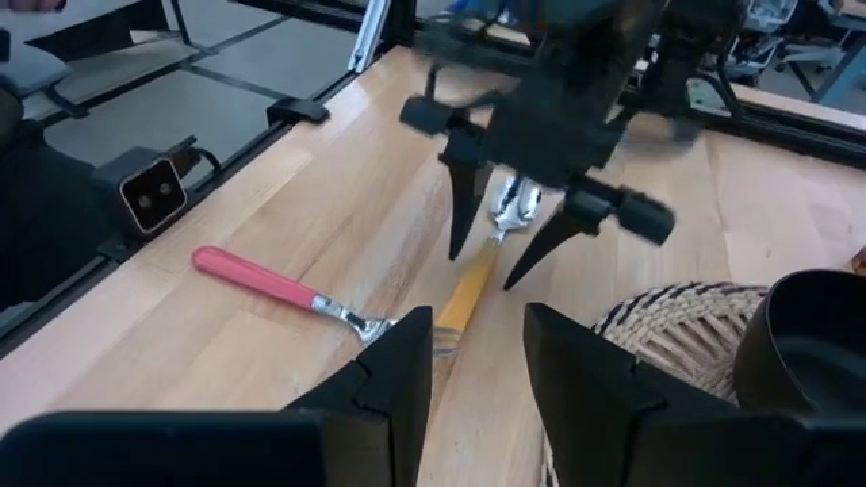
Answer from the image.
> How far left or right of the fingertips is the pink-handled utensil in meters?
left 0.161
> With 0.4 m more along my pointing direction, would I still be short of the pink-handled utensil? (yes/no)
no
